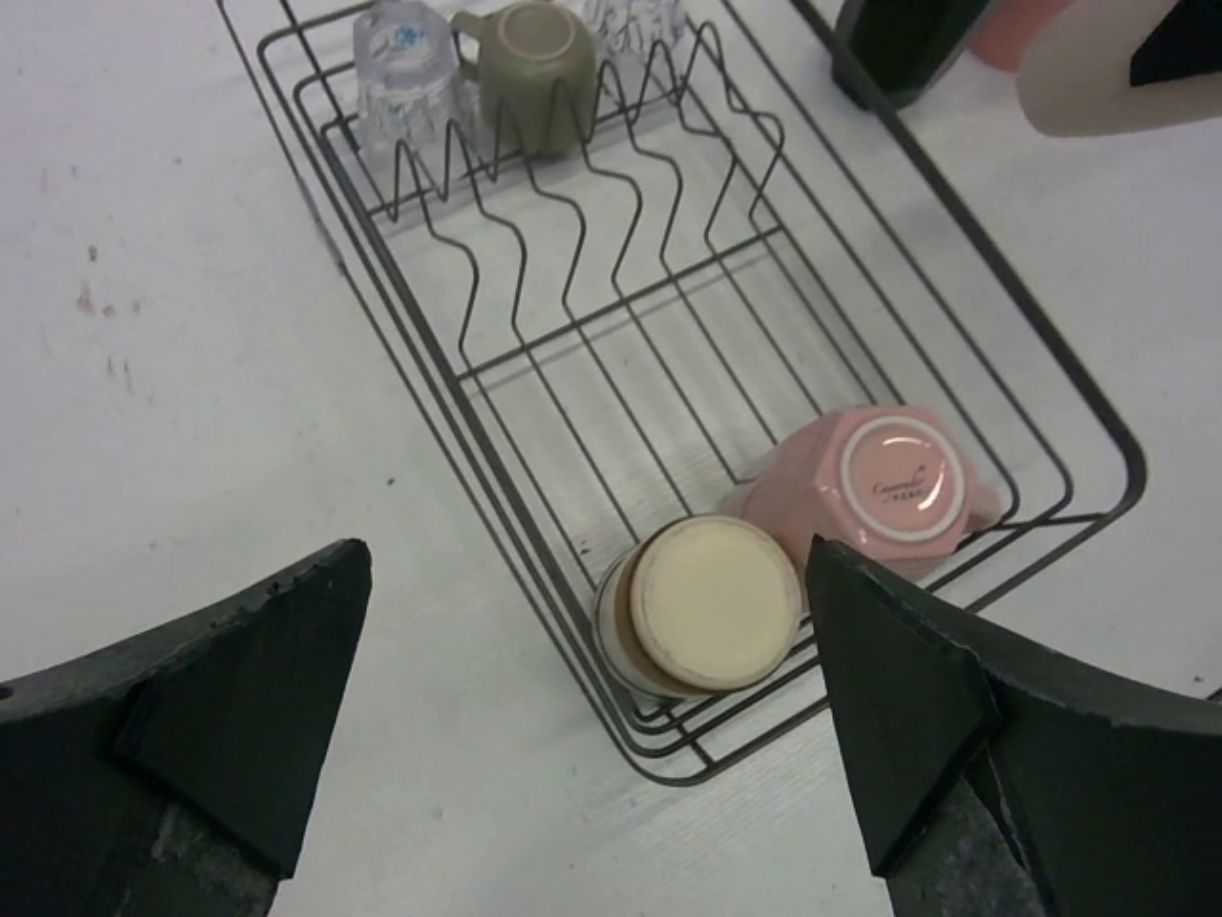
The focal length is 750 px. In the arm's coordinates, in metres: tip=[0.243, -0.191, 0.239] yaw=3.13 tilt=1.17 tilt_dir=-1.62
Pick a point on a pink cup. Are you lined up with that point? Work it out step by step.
Pink cup: pixel (871, 478)
Going straight down, the gripper lands at: (560, 662)
Error right in the picture ≈ 0.108 m
Error up in the picture ≈ 0.057 m
Picture right, in the arm's axes = (cos(yaw), sin(yaw)) = (cos(3.13), sin(3.13)) = (-1.000, 0.012)
Picture up, in the arm's axes = (-sin(yaw), cos(yaw)) = (-0.012, -1.000)
Move = error right · picture right + error up · picture up = 0.108 · (-1.000, 0.012) + 0.057 · (-0.012, -1.000) = (-0.109, -0.056) m
Goal = tip + move = (0.243, -0.191) + (-0.109, -0.056) = (0.134, -0.247) m
Distance to move = √((-0.109)² + (-0.056)²) = 0.123 m
Lined up (within 0.02 m)? 0.123 ≥ 0.02, so no
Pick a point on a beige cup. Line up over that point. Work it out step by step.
Beige cup: pixel (537, 75)
Going straight down, the gripper lands at: (560, 662)
Error right in the picture ≈ -0.020 m
Error up in the picture ≈ 0.282 m
Picture right, in the arm's axes = (cos(yaw), sin(yaw)) = (cos(3.13), sin(3.13)) = (-1.000, 0.012)
Picture up, in the arm's axes = (-sin(yaw), cos(yaw)) = (-0.012, -1.000)
Move = error right · picture right + error up · picture up = -0.020 · (-1.000, 0.012) + 0.282 · (-0.012, -1.000) = (0.017, -0.282) m
Goal = tip + move = (0.243, -0.191) + (0.017, -0.282) = (0.260, -0.473) m
Distance to move = √(0.017² + (-0.282)²) = 0.283 m
Already lined up (within 0.02 m)? 0.283 ≥ 0.02, so no
